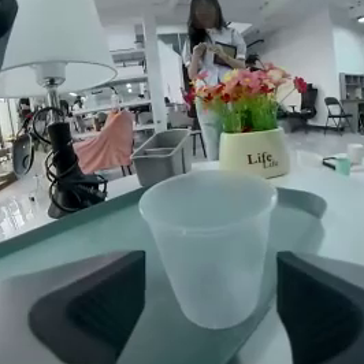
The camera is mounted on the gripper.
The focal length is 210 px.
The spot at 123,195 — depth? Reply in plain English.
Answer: Its depth is about 1.0 ft.
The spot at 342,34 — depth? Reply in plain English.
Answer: Its depth is about 10.3 ft.
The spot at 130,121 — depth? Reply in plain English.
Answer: Its depth is about 7.5 ft.
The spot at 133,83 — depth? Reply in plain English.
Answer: Its depth is about 11.5 ft.
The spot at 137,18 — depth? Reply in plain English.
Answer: Its depth is about 10.7 ft.
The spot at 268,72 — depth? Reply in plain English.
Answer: Its depth is about 0.9 ft.
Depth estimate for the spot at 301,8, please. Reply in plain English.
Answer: Approximately 10.6 ft.
